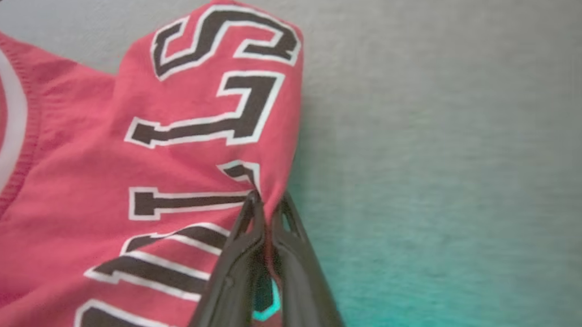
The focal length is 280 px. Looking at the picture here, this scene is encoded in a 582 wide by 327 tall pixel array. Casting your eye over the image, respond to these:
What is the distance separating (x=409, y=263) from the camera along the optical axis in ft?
0.33

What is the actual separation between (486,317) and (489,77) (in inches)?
4.10

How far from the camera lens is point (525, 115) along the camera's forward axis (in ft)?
0.41

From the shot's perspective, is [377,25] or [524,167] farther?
[377,25]

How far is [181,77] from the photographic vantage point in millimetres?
115

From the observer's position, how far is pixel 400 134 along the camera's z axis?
0.13 meters

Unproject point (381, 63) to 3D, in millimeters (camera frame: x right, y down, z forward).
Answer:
(46, -51, 150)

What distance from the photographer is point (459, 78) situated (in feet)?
0.46

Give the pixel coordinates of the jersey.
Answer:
[100,174]

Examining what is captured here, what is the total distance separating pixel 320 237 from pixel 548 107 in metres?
0.11

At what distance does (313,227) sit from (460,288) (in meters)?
0.05

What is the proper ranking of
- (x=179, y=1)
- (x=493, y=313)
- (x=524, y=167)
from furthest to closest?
(x=179, y=1) > (x=524, y=167) > (x=493, y=313)

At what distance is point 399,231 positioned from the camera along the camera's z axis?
0.11 metres

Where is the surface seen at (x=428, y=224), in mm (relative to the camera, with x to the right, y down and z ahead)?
(51, 23, 107)

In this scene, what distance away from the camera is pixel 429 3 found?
0.17m

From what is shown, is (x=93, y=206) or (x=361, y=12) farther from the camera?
(x=361, y=12)

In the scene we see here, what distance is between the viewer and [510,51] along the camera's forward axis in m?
0.14

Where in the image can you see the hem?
[267, 200]

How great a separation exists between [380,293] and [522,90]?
0.11 meters
